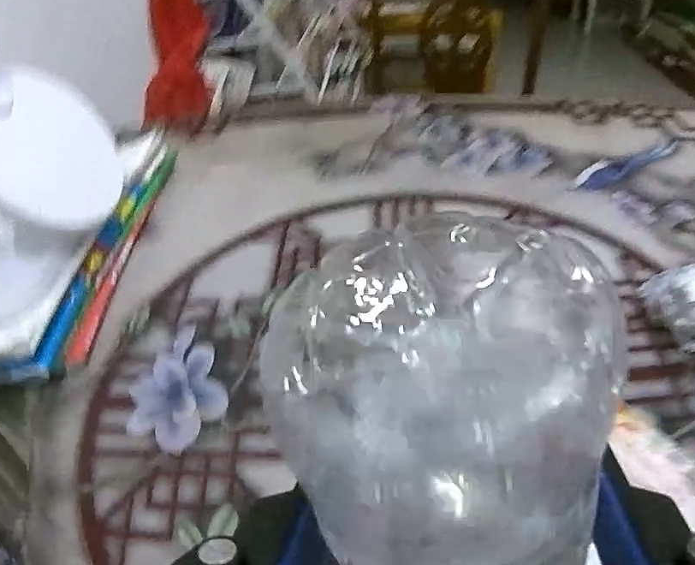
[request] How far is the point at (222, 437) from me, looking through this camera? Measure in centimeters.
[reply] 28.7 centimeters.
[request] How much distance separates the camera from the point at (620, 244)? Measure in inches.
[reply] It's roughly 15.0 inches from the lens.
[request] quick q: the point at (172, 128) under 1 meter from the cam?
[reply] yes
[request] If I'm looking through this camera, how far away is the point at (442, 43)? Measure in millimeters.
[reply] Roughly 1068 millimeters from the viewpoint.
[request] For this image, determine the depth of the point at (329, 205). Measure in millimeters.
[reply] I'd estimate 456 millimeters.
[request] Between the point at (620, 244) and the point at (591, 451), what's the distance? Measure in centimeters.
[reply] Around 35.6 centimeters.
